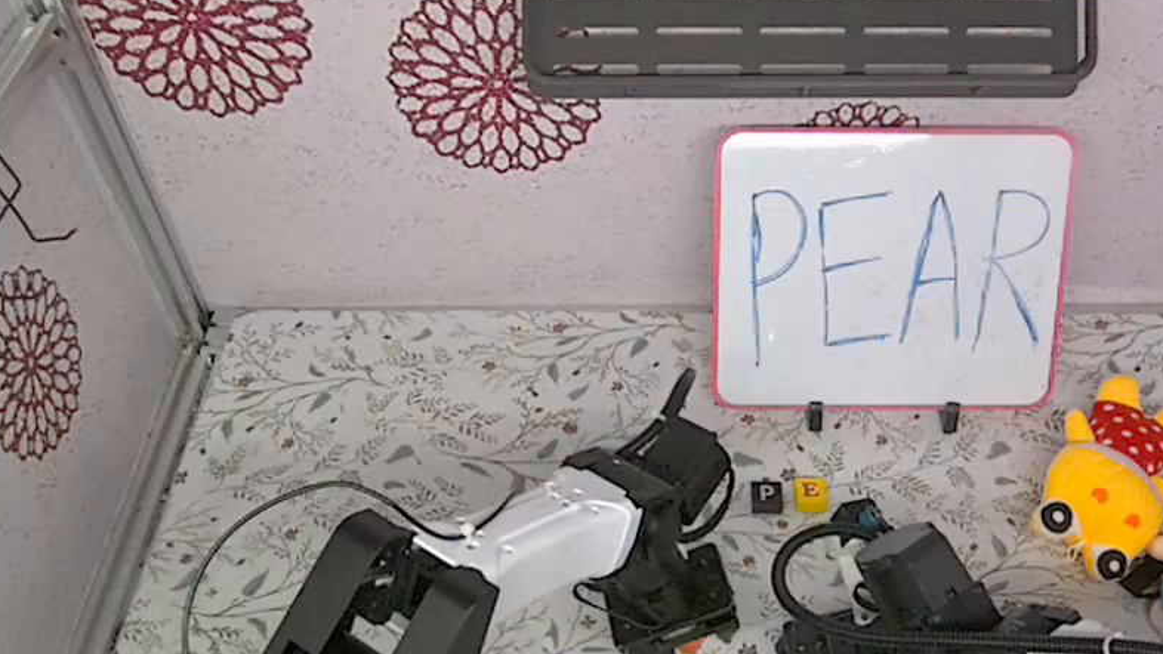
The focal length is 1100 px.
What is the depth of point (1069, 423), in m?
1.07
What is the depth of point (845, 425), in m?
1.15
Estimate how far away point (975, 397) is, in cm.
113.0
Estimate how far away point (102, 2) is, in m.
0.99
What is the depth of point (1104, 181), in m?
1.16
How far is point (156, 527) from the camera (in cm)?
107.7
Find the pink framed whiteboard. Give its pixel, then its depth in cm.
(857, 268), 108.6 cm
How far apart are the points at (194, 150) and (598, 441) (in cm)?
50.2
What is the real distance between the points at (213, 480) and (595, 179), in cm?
49.2
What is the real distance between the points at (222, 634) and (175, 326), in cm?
43.2
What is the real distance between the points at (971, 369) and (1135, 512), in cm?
21.4
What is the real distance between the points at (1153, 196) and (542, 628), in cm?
77.4
